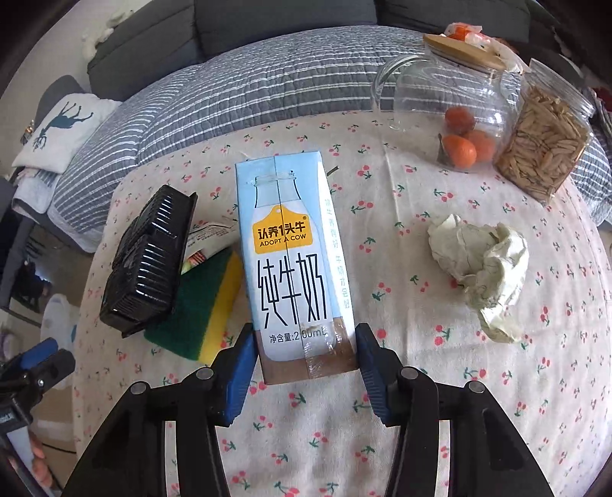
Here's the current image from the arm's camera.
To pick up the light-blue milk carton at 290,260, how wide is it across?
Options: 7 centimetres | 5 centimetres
5 centimetres
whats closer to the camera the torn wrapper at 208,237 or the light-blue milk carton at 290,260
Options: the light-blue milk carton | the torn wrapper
the light-blue milk carton
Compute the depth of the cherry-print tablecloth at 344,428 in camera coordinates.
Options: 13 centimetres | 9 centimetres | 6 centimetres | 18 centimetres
13 centimetres
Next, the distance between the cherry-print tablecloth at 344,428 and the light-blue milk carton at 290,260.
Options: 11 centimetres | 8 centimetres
11 centimetres
